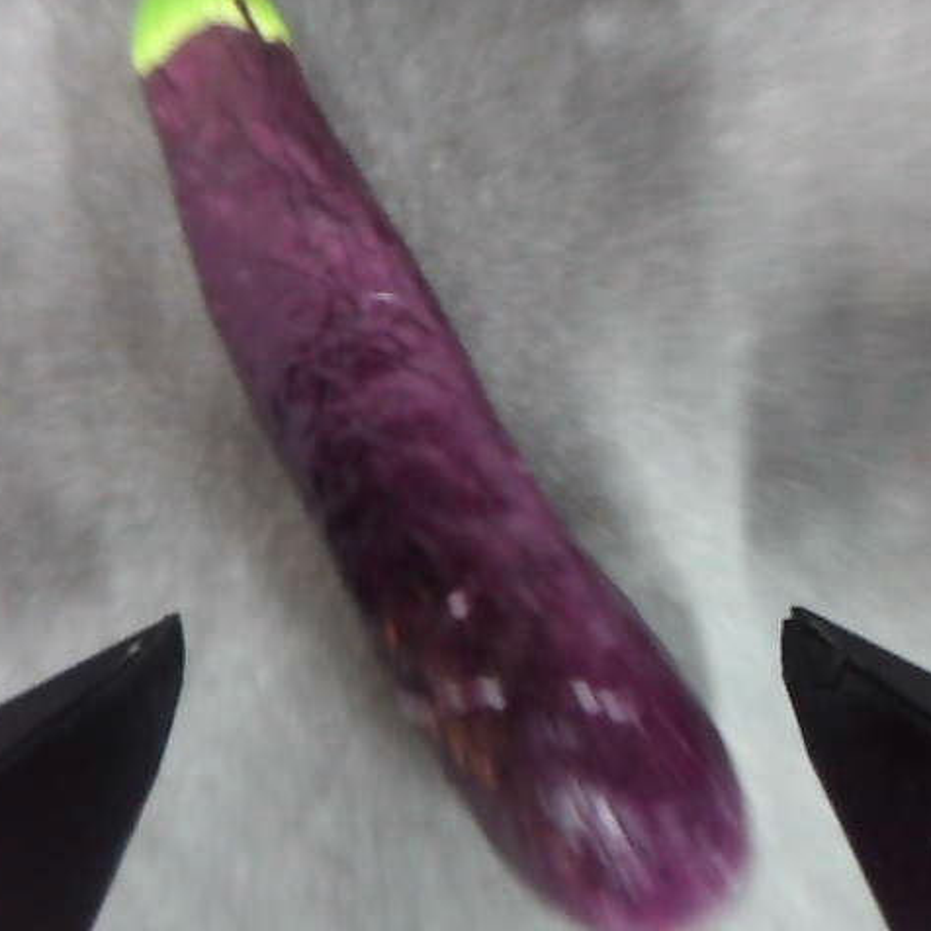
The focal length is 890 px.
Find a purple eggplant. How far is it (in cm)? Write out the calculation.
Pixel: (431, 480)
Endpoints: (317, 520), (494, 411)
Size in pixels = √((494 − 317)² + (520 − 411)²) = 208 px
True size ≈ 3.1 cm
Distance from the camera = focal length × true size ÷ size in pixels = 890 × 3.1 ÷ 208 = 13.3 cm
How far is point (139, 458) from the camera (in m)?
0.154
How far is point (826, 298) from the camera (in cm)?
15.8
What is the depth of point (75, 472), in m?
0.153
